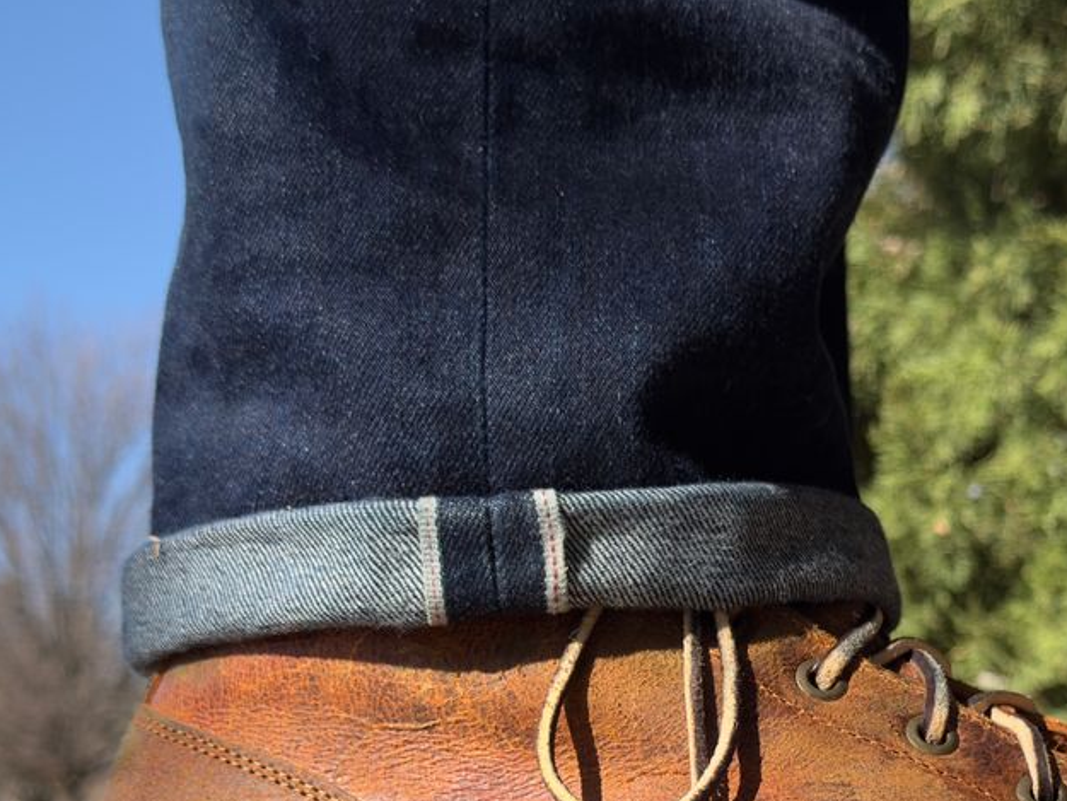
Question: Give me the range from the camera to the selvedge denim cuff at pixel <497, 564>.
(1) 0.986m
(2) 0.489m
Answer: 2

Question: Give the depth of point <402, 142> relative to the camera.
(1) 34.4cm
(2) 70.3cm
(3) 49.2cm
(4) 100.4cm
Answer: 3

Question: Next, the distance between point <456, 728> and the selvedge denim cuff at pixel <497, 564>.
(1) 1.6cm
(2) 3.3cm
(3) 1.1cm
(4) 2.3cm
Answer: 2

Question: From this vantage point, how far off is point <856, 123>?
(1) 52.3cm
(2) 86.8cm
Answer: 1

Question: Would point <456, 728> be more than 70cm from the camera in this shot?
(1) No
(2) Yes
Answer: 1

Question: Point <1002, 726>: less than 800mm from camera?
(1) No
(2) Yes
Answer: 2

